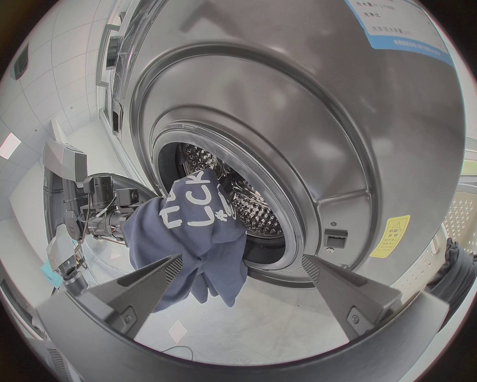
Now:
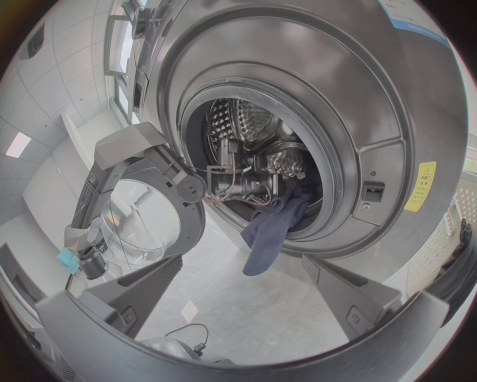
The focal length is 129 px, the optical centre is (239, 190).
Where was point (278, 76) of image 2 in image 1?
[229, 125]
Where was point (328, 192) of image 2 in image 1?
[289, 237]
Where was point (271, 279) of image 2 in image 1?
[254, 301]
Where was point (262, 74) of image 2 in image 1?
[214, 122]
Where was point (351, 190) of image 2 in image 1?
[313, 237]
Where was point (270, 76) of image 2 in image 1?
[222, 124]
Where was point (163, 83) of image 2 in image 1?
[134, 116]
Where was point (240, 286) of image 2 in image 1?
[223, 308]
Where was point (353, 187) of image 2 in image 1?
[314, 234]
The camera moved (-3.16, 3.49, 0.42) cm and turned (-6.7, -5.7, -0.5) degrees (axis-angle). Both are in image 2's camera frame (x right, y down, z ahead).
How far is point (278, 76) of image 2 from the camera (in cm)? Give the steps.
Same point in image 1: (229, 125)
Lens distortion: too large to triangulate
Estimated depth ≈ 8.5 cm
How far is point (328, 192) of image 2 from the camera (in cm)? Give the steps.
Same point in image 1: (289, 237)
Lens distortion: too large to triangulate
Estimated depth ≈ 12.7 cm
